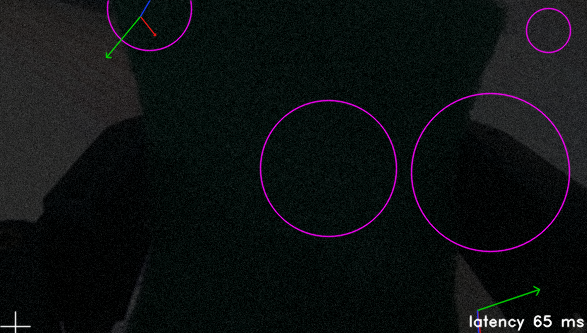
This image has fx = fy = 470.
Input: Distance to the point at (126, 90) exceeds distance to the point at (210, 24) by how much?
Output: 4.5 inches.
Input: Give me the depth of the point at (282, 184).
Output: 3.2 inches.
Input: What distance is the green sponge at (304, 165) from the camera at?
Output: 3.2 inches.
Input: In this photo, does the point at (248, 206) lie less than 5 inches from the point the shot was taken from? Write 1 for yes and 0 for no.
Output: 1
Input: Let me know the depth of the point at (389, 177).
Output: 3.3 inches.
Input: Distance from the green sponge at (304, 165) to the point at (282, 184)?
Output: 0.2 inches.
